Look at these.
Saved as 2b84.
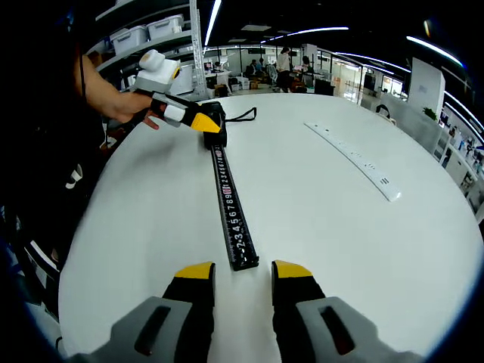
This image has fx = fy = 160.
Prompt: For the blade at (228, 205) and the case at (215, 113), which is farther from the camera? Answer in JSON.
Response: {"result": "case"}

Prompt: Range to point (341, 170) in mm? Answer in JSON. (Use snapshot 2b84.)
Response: {"result_mm": 237}

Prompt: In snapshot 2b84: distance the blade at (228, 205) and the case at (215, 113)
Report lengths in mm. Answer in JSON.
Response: {"result_mm": 180}

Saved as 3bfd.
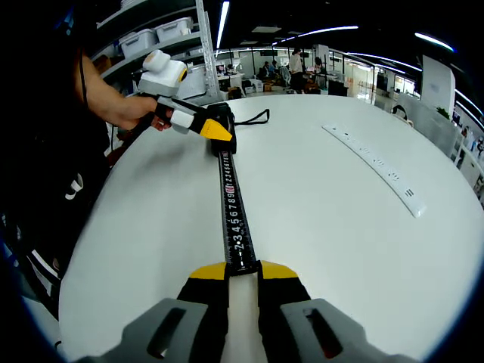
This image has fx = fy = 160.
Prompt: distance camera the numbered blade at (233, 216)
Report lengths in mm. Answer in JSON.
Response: {"result_mm": 161}

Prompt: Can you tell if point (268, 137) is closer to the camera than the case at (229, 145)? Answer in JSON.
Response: {"result": false}

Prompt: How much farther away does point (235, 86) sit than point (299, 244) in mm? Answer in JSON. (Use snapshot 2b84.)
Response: {"result_mm": 4016}

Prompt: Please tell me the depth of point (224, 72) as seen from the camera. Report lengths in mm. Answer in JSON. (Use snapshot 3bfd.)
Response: {"result_mm": 3674}

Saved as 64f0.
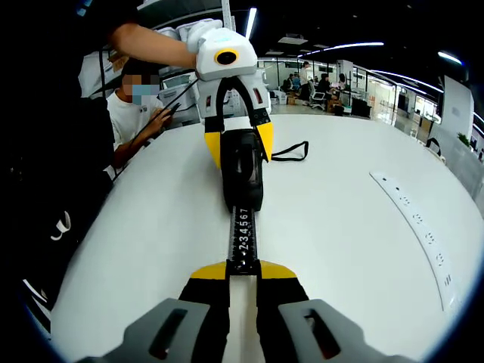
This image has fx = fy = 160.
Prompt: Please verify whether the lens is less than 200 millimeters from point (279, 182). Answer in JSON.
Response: {"result": false}

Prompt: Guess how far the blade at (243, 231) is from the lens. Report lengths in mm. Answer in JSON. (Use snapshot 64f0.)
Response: {"result_mm": 146}

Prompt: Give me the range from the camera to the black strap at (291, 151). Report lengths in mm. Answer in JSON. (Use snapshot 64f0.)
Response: {"result_mm": 315}

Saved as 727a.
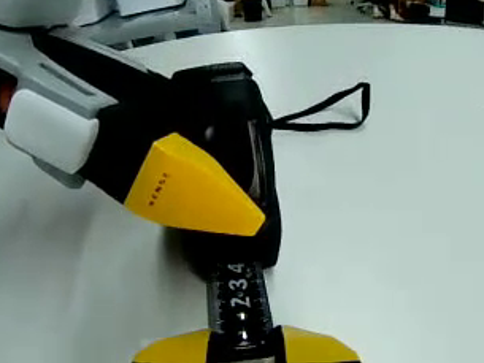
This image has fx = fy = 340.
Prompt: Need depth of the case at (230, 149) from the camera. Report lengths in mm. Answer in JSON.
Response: {"result_mm": 129}

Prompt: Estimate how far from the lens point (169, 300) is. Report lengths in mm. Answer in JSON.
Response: {"result_mm": 154}

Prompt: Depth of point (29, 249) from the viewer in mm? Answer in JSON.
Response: {"result_mm": 185}

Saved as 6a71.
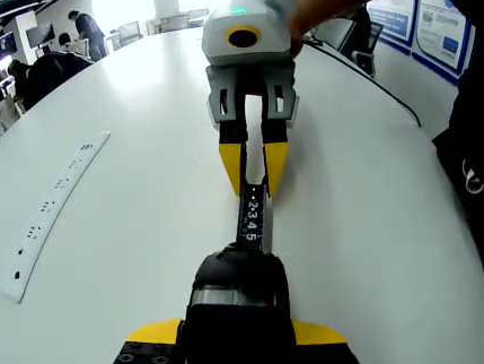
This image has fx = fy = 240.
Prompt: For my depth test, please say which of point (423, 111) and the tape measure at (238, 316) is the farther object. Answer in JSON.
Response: {"result": "point (423, 111)"}

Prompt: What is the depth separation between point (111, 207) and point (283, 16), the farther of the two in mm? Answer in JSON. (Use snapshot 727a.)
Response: {"result_mm": 3623}

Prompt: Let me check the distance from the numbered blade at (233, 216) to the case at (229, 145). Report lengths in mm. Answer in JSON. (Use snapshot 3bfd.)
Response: {"result_mm": 141}

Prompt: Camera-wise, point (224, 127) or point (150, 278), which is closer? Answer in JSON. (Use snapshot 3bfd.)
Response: {"result": "point (150, 278)"}

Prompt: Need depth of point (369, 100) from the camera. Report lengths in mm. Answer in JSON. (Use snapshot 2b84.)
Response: {"result_mm": 3412}

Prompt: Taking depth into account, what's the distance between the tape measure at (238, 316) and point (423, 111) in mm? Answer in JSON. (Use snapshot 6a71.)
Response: {"result_mm": 2248}

